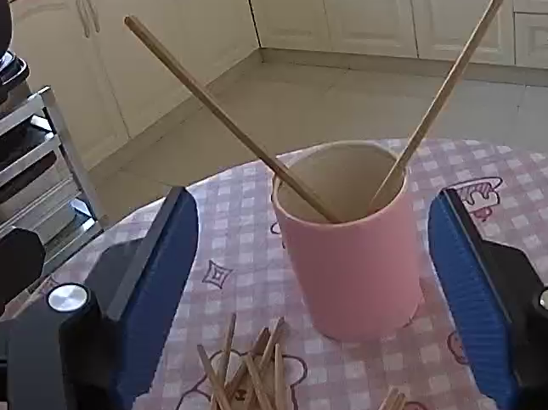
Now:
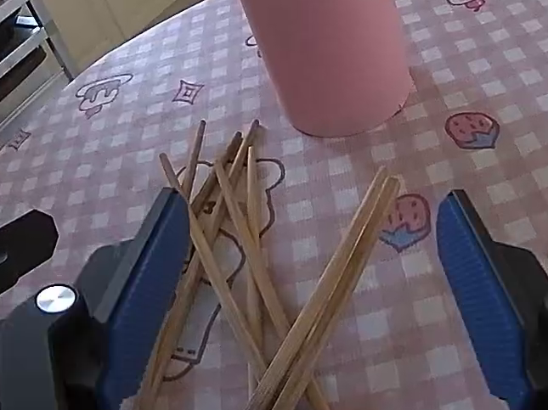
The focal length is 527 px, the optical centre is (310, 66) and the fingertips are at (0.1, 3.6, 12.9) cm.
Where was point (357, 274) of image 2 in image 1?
out of view
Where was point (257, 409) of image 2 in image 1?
out of view
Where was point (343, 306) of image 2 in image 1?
out of view
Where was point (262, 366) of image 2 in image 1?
out of view
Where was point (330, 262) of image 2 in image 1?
out of view
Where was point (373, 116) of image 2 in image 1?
[386, 328]
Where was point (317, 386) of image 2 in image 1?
out of view
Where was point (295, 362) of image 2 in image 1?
out of view
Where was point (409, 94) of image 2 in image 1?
[418, 306]
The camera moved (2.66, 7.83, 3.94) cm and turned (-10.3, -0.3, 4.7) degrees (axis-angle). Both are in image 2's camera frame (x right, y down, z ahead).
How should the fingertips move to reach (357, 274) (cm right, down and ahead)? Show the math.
In image 1: out of view, so can't triangulate
Depth ≈ 20.3 cm
Right of the camera ≈ 1.9 cm
Down from the camera ≈ 8.5 cm
From the fingertips = (right, down, depth) - fingertips = (1.9, 8.5, 20.3) - (0.1, 3.6, 12.9) = (1.8, 4.9, 7.4) cm
If I closed now, would that point be between the fingertips? no
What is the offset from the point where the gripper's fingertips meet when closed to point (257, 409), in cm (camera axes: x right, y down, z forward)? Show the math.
In image 1: out of view, so can't triangulate
Depth ≈ 16.0 cm
Right of the camera ≈ -2.0 cm
Down from the camera ≈ 12.4 cm
From the fingertips = (right, down, depth) - fingertips = (-2.0, 12.4, 16.0) - (0.1, 3.6, 12.9) = (-2.1, 8.8, 3.1) cm
If I closed now, would that point be between the fingertips? no
